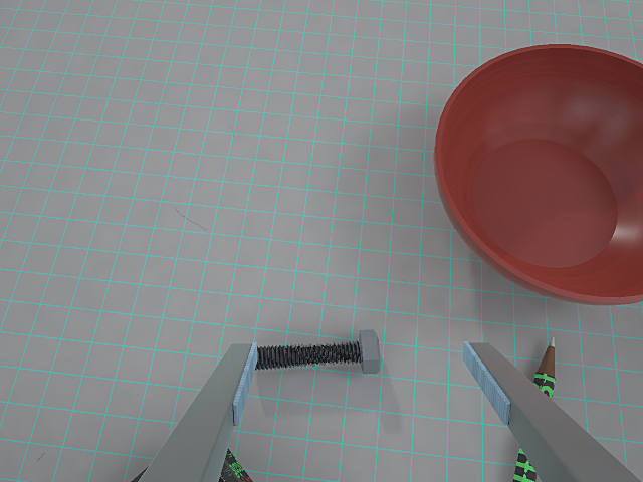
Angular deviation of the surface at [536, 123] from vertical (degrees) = 47
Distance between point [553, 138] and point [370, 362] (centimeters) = 14.5
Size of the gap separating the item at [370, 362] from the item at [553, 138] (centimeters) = 5.2
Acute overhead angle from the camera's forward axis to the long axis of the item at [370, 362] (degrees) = 88
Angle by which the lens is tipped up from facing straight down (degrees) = 21
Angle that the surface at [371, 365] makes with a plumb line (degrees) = 31
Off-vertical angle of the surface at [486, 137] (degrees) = 47
